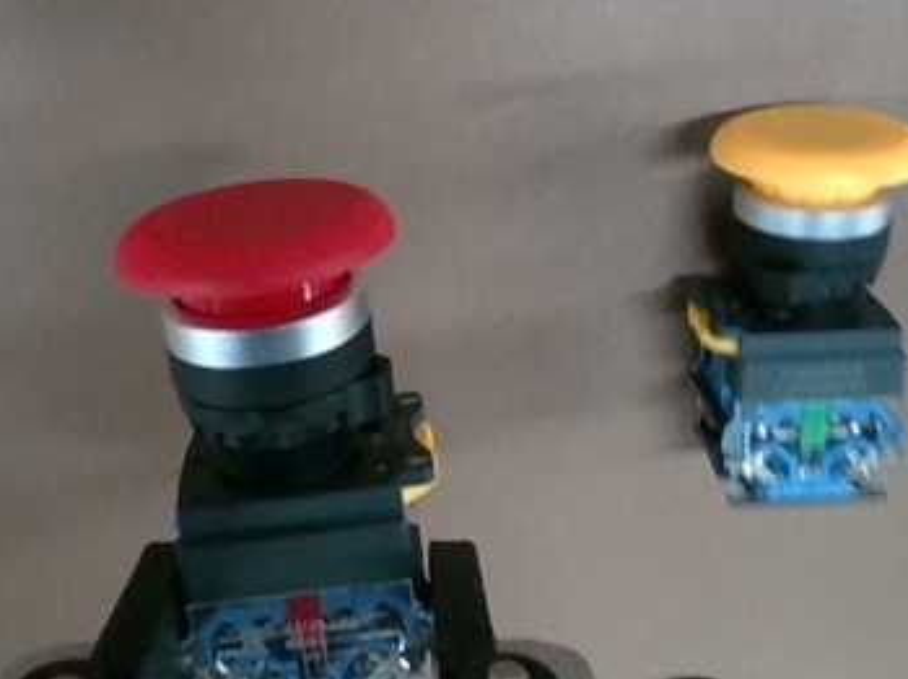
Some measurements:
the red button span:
38 mm
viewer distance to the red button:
130 mm
